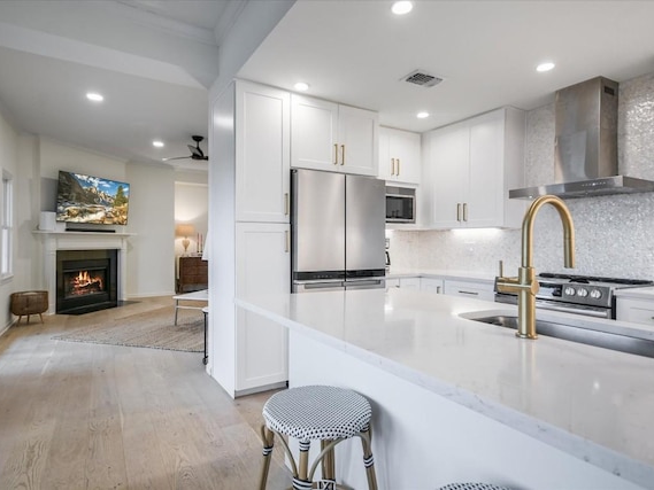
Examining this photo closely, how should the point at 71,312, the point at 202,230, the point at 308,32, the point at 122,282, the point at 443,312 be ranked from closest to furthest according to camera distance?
the point at 443,312 < the point at 308,32 < the point at 71,312 < the point at 122,282 < the point at 202,230

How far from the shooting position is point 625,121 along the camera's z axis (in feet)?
9.79

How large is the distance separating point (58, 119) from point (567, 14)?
5345 mm

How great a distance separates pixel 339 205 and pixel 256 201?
0.71 m

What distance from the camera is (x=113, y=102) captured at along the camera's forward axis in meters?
4.17

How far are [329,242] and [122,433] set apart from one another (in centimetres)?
192

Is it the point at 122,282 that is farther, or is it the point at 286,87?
the point at 122,282

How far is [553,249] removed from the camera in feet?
11.2

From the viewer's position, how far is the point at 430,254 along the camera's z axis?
4.48 meters

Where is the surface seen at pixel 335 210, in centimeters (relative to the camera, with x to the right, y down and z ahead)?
(6, -29, 323)

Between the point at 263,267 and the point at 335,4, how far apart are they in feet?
5.92

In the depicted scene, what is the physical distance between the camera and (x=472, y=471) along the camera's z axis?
0.96 m

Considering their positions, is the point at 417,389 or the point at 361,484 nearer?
the point at 417,389

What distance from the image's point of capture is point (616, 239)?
302 cm

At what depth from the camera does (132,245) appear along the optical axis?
23.7 feet

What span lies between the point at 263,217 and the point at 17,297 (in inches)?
161

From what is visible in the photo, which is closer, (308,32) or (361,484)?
(361,484)

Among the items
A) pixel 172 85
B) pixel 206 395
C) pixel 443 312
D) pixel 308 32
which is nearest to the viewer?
pixel 443 312

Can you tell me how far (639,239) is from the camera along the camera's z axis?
290cm

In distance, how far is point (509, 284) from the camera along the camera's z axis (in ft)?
3.50

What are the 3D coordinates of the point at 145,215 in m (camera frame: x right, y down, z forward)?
(-3.48, -0.57, 7.33)

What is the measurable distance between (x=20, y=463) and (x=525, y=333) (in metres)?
2.47

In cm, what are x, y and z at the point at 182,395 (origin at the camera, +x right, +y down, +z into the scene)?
(-108, 112, 286)
